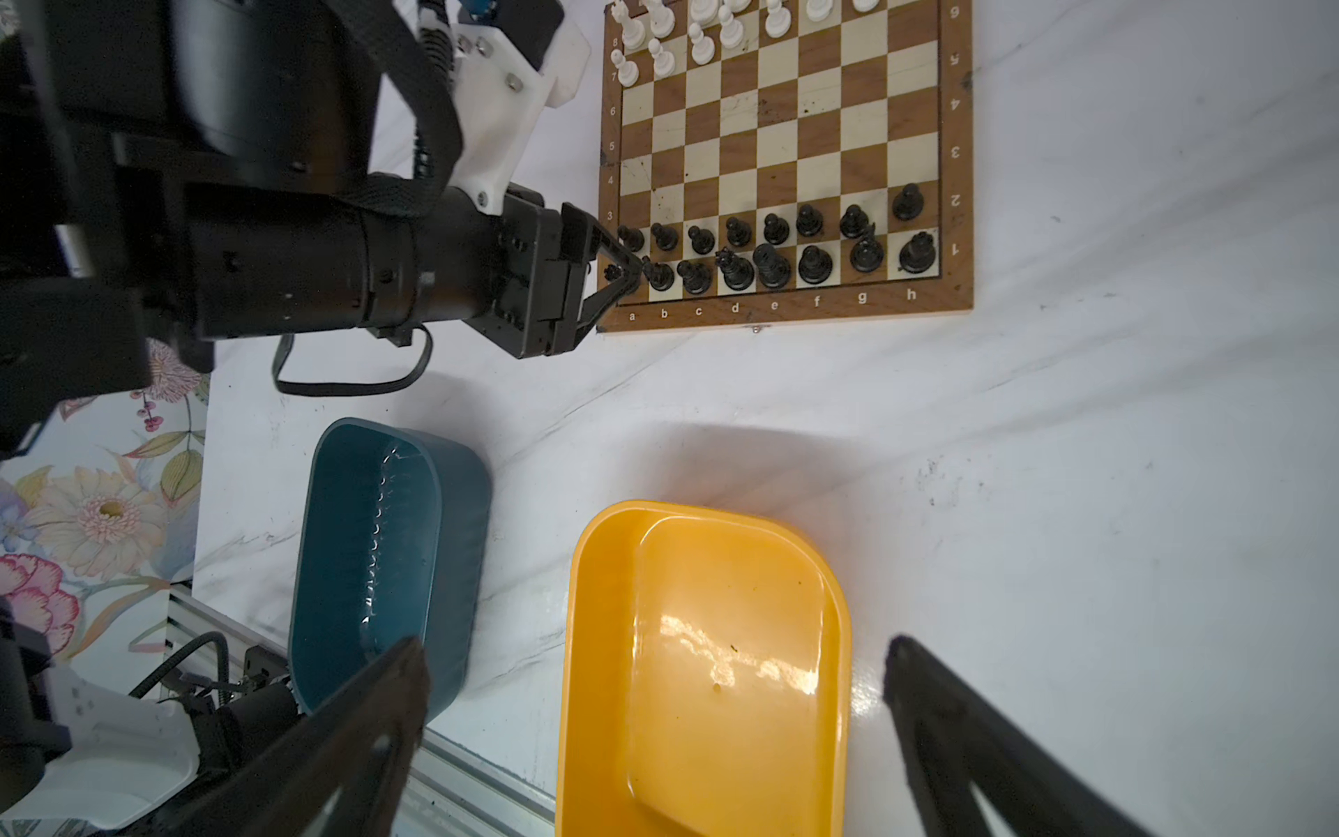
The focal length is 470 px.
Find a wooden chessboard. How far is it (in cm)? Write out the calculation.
Position in the image: (820, 117)
Edges: (601, 166), (972, 158)
Apparent size = √((972 − 601)² + (166 − 158)²) = 371 px
Real size ≈ 23.9 cm
Distance = focal length × real size / apparent size = 470 × 23.9 / 371 = 30.3 cm
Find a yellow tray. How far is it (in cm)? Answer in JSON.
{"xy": [708, 617], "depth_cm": 31.9}
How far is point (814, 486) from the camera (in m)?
0.297
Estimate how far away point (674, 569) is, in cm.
33.2
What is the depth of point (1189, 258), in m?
0.229
